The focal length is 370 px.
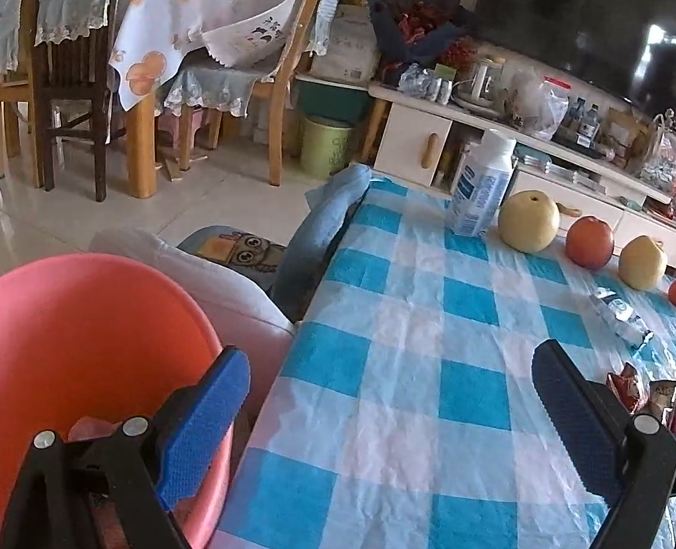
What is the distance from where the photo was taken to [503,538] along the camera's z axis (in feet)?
0.523

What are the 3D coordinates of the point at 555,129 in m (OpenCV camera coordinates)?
(0.853, -0.571, 1.209)

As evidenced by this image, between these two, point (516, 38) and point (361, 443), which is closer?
point (361, 443)

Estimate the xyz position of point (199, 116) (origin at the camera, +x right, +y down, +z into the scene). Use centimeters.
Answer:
(-67.1, -71.7, 154.8)

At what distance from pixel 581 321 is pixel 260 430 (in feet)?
1.101

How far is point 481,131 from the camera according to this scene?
4.225 feet

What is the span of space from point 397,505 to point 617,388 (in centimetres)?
21.1

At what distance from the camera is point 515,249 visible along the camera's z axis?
0.440 metres

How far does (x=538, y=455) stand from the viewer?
0.208 metres

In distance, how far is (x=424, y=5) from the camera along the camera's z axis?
1153 mm

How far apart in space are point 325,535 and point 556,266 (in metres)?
0.422

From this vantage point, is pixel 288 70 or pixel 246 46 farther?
pixel 288 70

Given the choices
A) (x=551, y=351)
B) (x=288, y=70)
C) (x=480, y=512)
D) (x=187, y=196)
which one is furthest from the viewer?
(x=187, y=196)

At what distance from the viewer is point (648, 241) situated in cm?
39.2

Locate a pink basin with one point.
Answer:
[51, 370]

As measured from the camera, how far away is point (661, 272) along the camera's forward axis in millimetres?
385

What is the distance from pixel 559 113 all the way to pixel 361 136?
810mm

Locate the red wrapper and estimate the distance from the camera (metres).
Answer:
[628,385], 0.231 metres

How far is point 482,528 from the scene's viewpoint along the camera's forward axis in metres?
0.166
